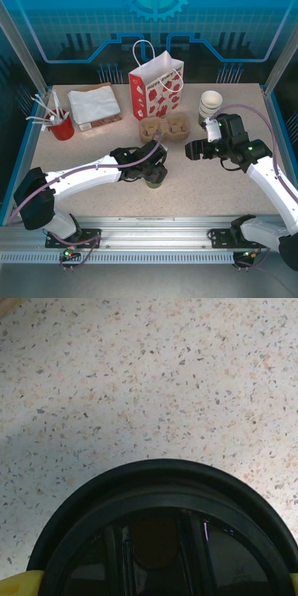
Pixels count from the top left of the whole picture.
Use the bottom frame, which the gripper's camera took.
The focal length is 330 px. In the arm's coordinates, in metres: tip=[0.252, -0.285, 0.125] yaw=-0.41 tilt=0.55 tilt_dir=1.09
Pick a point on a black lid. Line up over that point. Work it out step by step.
Black lid: at (166, 566)
Where the gripper would land: (166, 593)
Error right in the picture ≈ 0.000 m
Error up in the picture ≈ 0.009 m
Picture right, in the arm's axes = (cos(yaw), sin(yaw)) = (cos(-0.41), sin(-0.41)) = (0.917, -0.399)
Picture up, in the arm's axes = (-sin(yaw), cos(yaw)) = (0.399, 0.917)
Move = error right × picture right + error up × picture up = 0.000 × (0.917, -0.399) + 0.009 × (0.399, 0.917) = (0.004, 0.008) m
Target = tip + move = (0.252, -0.285) + (0.004, 0.008) = (0.256, -0.277) m
Distance to move = √(0.004² + 0.008²) = 0.009 m
Already lined up (within 0.02 m)? 0.009 < 0.02, so yes
